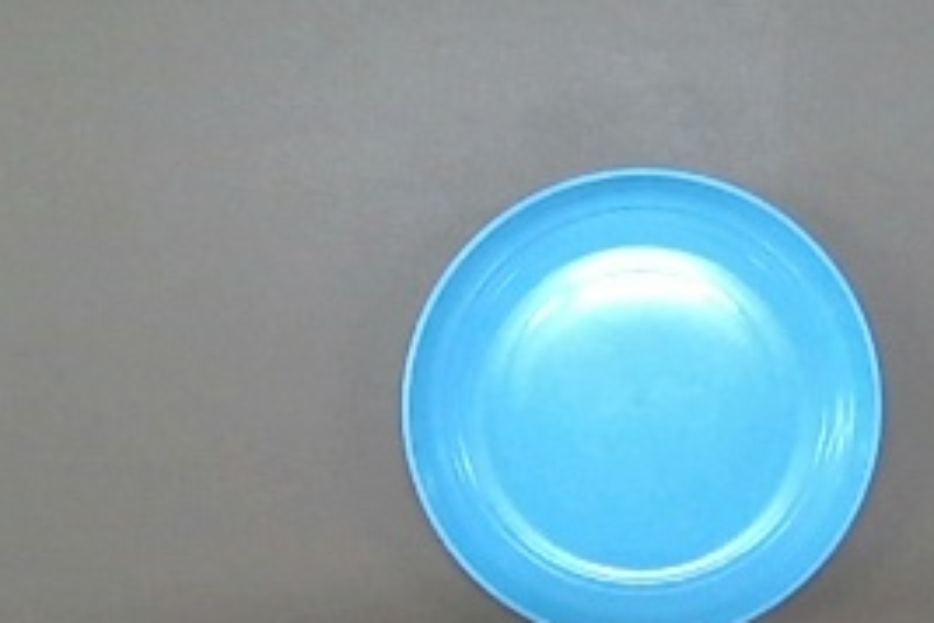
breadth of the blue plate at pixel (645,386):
0.198 metres
